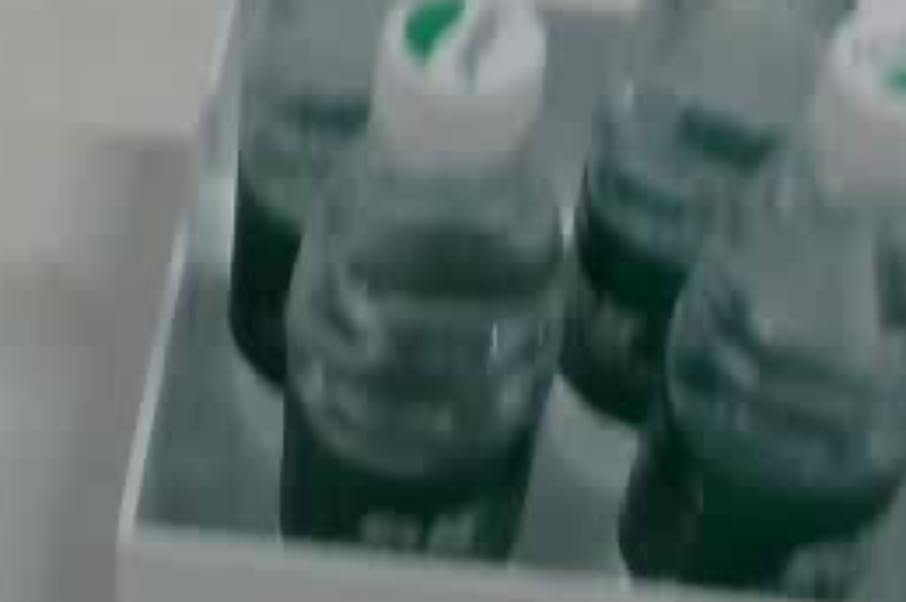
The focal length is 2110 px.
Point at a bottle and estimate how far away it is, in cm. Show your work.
Position in the image: (432, 281)
Opposite edges: (306, 251), (560, 281)
Apparent span = √((560 - 306)² + (281 - 251)²) = 256 px
Actual span ≈ 5.3 cm
Depth = focal length × actual span / apparent span = 2110 × 5.3 / 256 = 43.7 cm
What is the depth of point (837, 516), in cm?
46.9
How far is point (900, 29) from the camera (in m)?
0.403
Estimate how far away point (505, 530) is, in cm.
49.9
